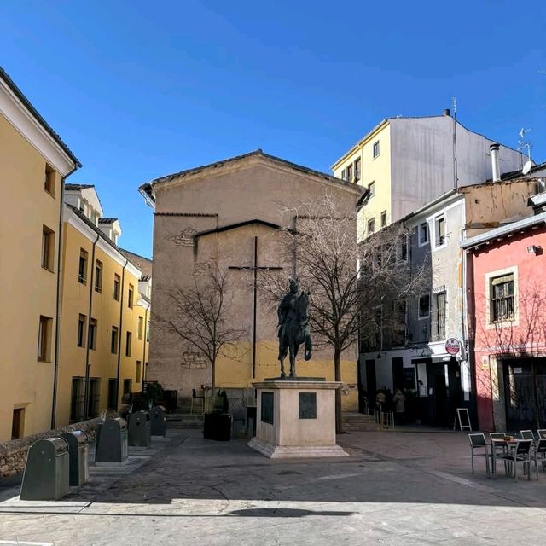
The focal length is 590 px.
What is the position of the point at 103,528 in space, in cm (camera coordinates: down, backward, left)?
(306, -712, 203)

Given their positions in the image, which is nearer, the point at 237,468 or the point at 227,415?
the point at 237,468

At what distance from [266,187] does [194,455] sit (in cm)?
1648

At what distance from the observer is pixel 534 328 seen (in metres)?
19.2

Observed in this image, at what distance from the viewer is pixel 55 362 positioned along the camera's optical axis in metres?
18.5

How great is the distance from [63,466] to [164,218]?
1916 centimetres

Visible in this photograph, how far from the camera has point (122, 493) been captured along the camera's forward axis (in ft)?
30.4

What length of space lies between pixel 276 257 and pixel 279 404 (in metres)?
14.1

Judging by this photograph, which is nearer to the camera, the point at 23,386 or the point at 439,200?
the point at 23,386

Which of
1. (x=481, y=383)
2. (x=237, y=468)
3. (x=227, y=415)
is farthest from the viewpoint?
(x=481, y=383)

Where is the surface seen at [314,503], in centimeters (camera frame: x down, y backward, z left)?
(330, -850, -59)

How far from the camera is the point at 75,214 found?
21031 millimetres

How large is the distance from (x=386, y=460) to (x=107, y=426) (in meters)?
6.11

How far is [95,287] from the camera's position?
25250mm

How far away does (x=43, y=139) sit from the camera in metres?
16.8

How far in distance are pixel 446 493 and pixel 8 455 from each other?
872 centimetres

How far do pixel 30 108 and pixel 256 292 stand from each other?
13.8m

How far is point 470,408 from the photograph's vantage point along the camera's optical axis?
2188cm

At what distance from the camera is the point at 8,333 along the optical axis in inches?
586

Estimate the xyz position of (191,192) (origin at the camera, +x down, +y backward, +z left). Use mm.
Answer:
(-3757, -27719, 3797)

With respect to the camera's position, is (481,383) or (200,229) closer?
(481,383)

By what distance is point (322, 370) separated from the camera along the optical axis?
27.1 m

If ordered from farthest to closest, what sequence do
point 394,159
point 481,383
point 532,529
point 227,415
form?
point 394,159, point 481,383, point 227,415, point 532,529
